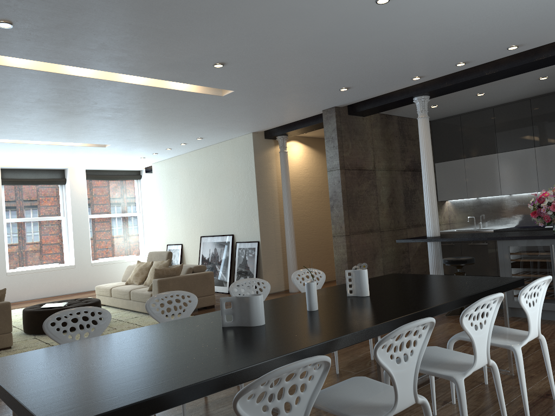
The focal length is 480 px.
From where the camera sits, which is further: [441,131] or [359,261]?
[441,131]

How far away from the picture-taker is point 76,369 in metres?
2.06

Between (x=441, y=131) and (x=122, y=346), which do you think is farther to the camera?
(x=441, y=131)

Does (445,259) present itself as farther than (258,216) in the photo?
No

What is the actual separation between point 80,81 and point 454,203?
692cm

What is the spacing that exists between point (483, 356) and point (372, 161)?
216 inches

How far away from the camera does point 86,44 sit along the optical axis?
4.25 m

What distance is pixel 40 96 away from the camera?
565 centimetres

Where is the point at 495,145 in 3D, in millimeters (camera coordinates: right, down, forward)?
(3712, -1068, 8198)

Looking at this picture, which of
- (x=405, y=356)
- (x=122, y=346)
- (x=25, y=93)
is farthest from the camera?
(x=25, y=93)

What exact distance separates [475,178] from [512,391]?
18.9ft

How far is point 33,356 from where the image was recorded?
7.71ft

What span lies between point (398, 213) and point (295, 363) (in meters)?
6.95

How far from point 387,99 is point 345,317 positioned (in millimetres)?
4933

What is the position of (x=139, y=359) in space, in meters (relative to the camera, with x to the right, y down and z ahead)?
(-0.62, 0.68, 2.14)

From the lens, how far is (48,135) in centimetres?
781

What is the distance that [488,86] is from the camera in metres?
6.86

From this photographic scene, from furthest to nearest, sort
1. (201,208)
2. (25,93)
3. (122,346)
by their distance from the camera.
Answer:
(201,208)
(25,93)
(122,346)

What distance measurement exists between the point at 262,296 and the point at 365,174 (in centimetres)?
531

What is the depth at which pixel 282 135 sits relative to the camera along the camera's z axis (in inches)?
349

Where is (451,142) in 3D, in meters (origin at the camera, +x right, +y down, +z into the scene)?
(3.19, -1.19, 8.79)

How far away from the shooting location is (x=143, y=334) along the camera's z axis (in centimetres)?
267

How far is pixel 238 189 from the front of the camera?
926cm
